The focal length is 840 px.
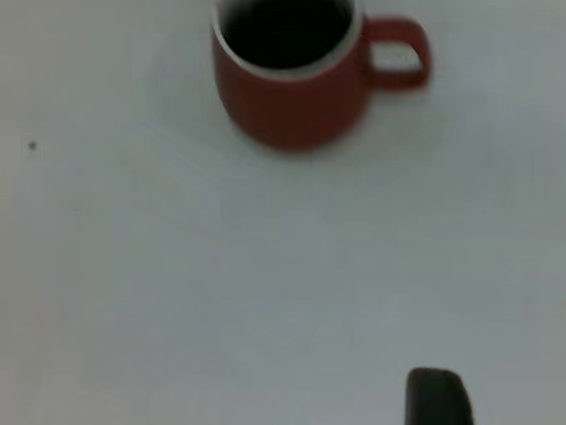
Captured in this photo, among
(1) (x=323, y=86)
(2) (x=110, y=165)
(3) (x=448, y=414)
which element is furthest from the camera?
(2) (x=110, y=165)

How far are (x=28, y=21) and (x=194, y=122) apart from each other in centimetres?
13.6

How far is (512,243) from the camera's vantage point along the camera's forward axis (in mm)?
490

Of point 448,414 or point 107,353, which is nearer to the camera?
point 448,414

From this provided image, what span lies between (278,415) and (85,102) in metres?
0.23

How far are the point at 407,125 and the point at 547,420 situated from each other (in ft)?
0.62

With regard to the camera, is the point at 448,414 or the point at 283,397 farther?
the point at 283,397

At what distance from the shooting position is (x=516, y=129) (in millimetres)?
517

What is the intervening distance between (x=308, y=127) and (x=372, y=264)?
0.288 feet

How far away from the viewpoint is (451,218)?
1.630 ft

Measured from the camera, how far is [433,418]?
0.11m

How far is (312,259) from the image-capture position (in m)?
0.49

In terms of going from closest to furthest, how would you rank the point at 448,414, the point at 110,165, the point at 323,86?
1. the point at 448,414
2. the point at 323,86
3. the point at 110,165

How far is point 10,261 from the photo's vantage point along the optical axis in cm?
49.8

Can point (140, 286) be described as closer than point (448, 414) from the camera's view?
No

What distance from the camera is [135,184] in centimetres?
51.3

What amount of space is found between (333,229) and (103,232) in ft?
0.45

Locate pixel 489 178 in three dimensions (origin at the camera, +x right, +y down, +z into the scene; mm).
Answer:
(124, -21, 506)

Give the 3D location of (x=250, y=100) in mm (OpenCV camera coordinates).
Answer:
(-18, -62, 470)

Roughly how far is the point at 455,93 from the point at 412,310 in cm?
14.4

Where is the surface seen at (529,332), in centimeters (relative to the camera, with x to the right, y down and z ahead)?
(13.7, 6.7, 47.0)

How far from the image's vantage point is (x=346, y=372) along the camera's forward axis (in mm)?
465

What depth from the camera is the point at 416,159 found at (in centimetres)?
51.2
